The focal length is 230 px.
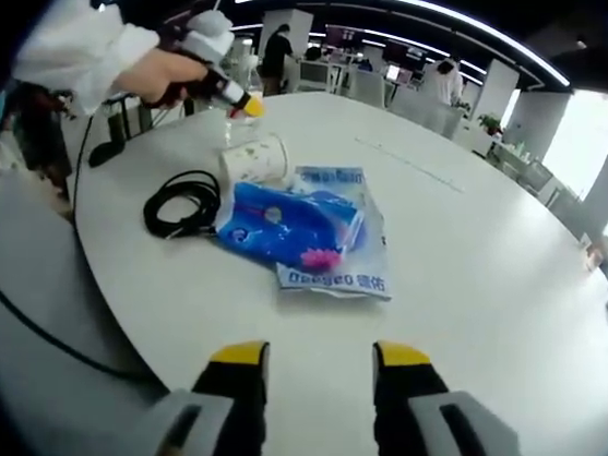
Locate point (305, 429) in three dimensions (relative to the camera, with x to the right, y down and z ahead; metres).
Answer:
(-0.002, 0.141, 0.115)

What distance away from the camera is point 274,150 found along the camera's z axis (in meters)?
0.29

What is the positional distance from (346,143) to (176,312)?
0.48 m

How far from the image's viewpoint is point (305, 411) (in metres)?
0.13

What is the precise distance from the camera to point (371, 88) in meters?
1.93

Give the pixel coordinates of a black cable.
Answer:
(180, 205)

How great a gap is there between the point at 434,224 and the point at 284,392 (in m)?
0.31

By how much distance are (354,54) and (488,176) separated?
3395 mm

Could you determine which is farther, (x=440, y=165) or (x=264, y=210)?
(x=440, y=165)

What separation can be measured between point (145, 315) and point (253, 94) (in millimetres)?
334

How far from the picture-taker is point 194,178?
1.050ft

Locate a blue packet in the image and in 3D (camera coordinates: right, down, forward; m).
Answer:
[308, 231], at (0.004, 0.004, 0.231)

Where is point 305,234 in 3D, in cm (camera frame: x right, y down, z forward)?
(0.1, 0.6, 23.0)

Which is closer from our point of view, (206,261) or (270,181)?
(206,261)

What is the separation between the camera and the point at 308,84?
2.58 meters

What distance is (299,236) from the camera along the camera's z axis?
0.23 metres

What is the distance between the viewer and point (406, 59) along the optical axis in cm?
229.5

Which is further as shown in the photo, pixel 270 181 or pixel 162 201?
pixel 270 181

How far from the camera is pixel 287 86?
304.9cm
